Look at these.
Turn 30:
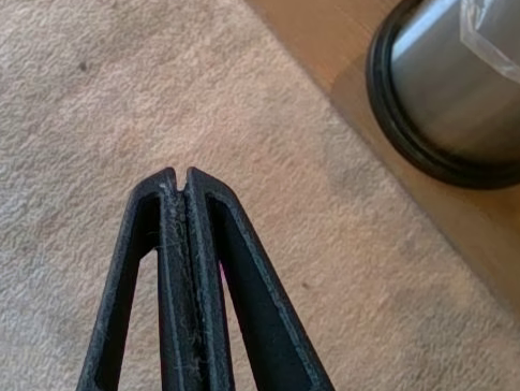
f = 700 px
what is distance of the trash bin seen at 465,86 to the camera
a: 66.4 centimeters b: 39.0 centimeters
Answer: a: 66.4 centimeters
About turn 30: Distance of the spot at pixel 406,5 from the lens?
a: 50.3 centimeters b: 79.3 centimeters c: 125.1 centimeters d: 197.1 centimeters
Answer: b: 79.3 centimeters
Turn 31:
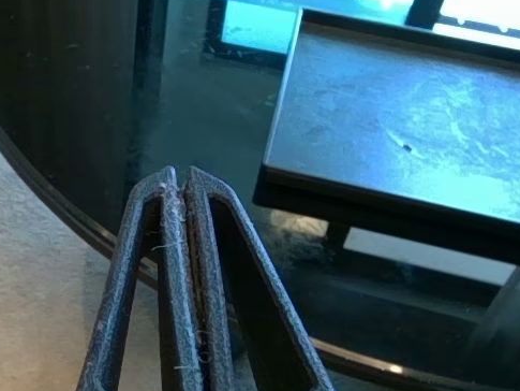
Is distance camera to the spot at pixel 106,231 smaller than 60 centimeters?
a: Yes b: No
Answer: a: Yes
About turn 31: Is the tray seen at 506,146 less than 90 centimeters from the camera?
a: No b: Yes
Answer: b: Yes
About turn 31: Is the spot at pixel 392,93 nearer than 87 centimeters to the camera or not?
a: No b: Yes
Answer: b: Yes
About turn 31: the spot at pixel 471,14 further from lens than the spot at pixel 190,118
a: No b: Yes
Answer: b: Yes
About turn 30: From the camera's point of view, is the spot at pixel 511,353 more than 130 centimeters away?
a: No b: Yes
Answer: a: No
